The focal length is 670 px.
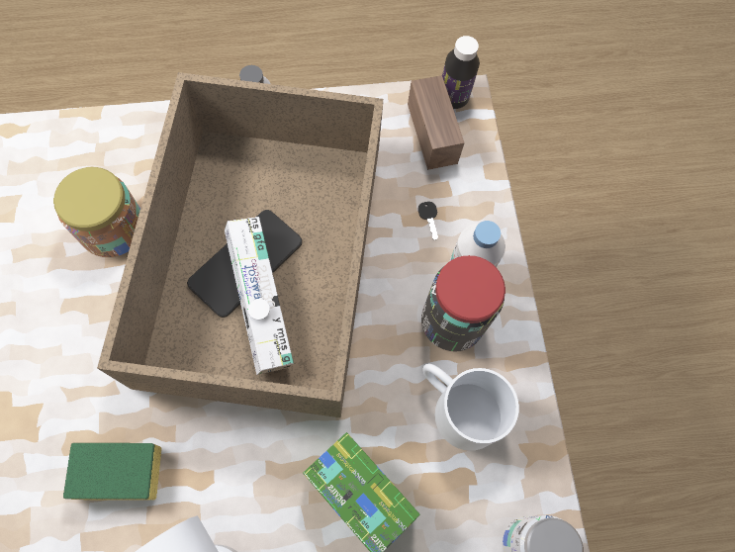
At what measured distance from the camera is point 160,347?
2.732 ft

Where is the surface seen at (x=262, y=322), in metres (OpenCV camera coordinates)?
(-0.126, 0.055, 0.799)

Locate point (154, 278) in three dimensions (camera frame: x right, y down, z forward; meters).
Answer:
(-0.262, 0.003, 0.820)

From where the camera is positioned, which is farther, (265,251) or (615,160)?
(615,160)

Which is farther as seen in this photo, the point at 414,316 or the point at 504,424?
the point at 414,316

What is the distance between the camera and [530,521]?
697 millimetres

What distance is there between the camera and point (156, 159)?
0.79m

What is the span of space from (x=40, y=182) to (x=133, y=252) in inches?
10.33

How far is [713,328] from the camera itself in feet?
5.32

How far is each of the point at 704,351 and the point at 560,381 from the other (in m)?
0.36

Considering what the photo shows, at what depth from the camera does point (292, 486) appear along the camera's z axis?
2.572 feet

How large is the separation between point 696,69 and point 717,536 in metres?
1.24

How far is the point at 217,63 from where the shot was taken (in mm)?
1839

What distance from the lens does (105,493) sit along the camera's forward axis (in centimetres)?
73.8

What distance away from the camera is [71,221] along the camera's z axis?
789 millimetres

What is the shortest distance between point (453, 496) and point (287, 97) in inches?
20.78

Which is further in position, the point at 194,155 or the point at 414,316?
the point at 194,155

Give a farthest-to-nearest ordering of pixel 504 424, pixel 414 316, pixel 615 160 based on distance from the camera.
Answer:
pixel 615 160, pixel 414 316, pixel 504 424

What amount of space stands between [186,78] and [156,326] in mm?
314

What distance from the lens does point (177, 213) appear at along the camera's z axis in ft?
2.87

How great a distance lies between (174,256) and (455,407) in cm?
41.1

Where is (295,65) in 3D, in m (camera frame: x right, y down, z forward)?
(-0.200, -0.582, 1.845)

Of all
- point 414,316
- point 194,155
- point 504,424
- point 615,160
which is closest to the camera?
point 504,424
